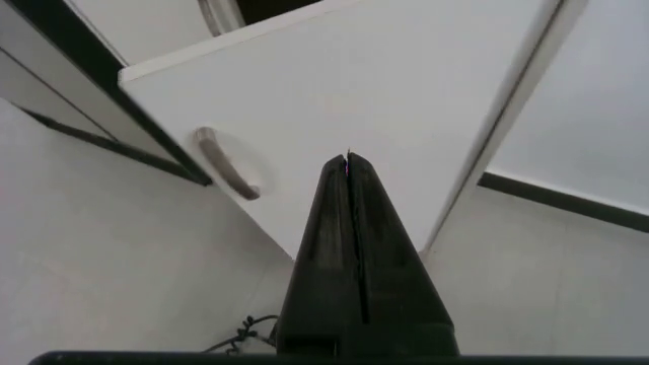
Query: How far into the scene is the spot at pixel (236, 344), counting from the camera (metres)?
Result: The depth is 0.842 metres.
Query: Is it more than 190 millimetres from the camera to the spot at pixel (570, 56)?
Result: Yes.
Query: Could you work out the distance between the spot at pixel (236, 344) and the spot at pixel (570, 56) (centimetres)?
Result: My estimate is 90.0 centimetres.
